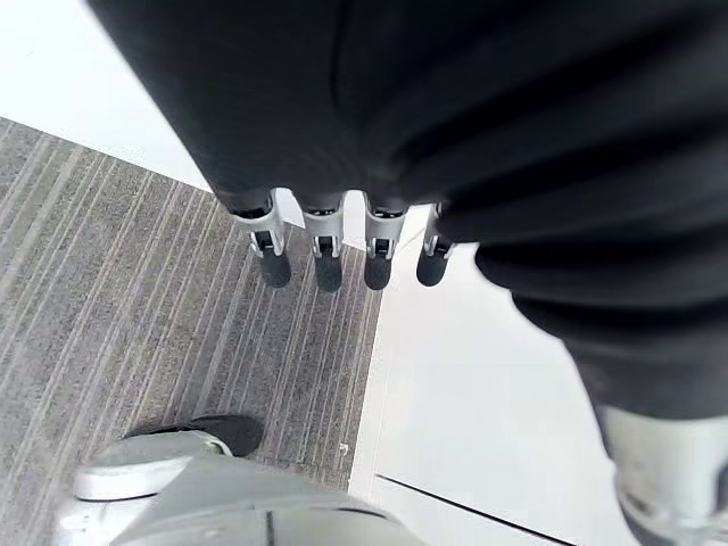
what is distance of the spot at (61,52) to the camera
38.5 centimetres
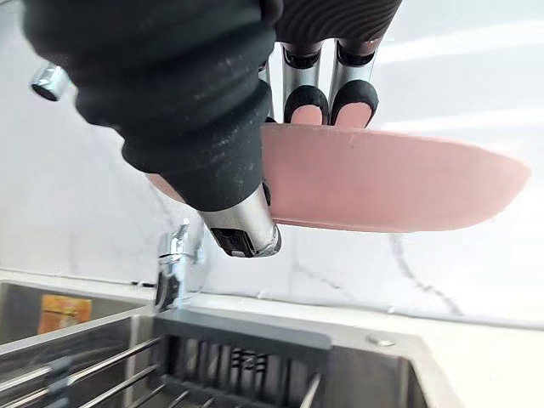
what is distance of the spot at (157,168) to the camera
5.5 centimetres
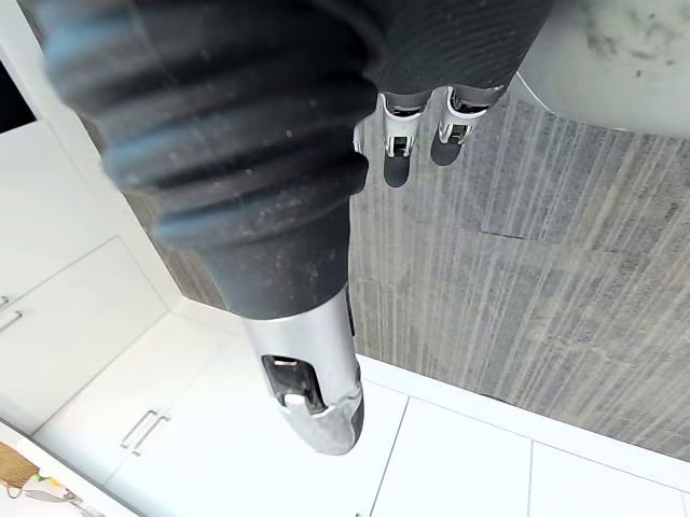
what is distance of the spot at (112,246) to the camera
121.3 centimetres
